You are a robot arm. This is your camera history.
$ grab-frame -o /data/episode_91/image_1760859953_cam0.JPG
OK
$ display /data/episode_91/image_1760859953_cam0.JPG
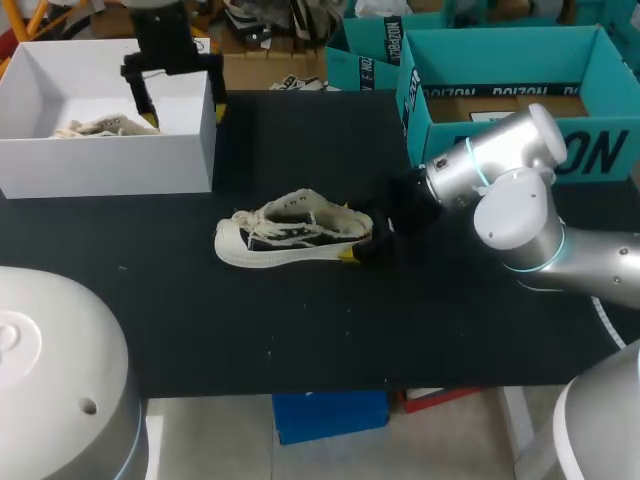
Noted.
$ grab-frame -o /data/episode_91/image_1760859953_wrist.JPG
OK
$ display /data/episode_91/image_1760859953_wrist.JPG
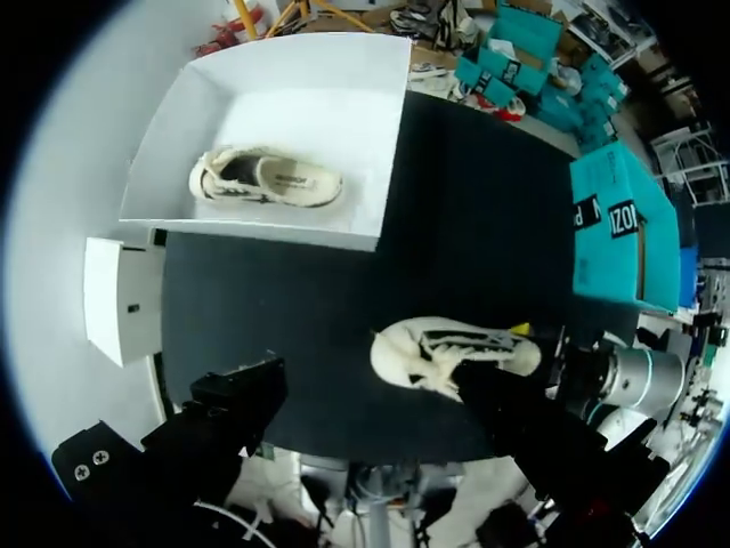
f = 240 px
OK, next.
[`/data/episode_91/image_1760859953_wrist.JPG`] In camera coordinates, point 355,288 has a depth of 341 millimeters.
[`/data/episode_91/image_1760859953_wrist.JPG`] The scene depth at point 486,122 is 339 millimeters.
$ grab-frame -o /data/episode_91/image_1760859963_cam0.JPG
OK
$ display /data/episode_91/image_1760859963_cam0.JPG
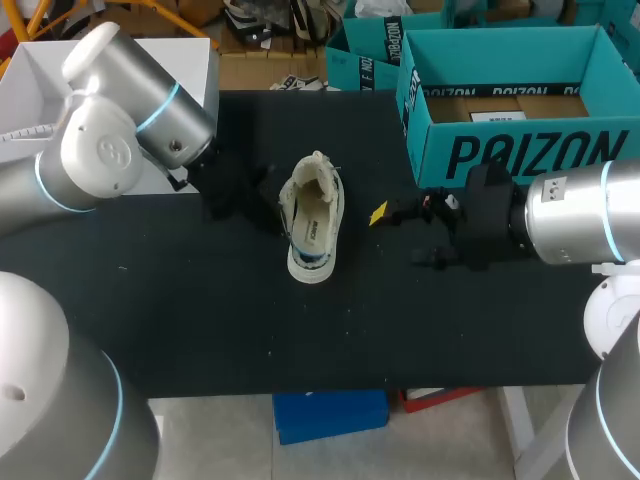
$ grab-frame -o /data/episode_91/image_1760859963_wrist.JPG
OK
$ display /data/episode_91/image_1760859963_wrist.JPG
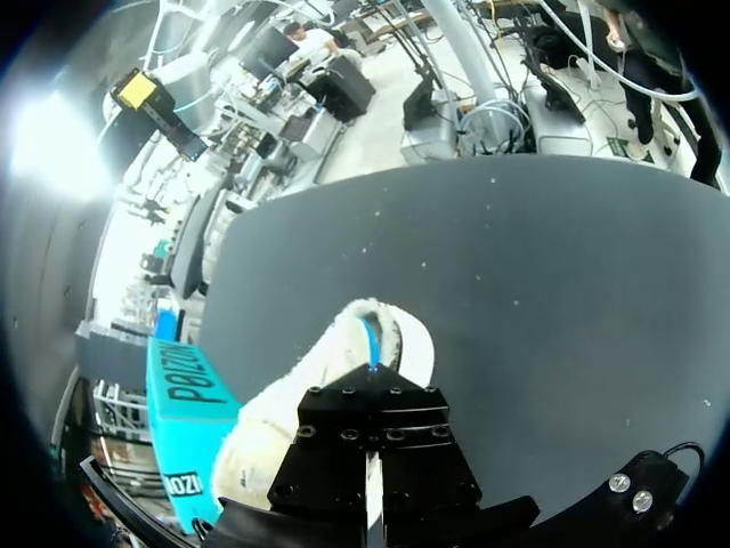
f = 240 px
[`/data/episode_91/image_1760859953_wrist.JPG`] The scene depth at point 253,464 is 1075 millimeters.
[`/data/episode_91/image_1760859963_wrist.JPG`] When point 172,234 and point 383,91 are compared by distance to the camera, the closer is point 383,91.
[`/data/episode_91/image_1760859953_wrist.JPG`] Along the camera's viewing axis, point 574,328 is 354 millimeters out.
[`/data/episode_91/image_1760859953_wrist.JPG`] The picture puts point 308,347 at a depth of 341 millimeters.
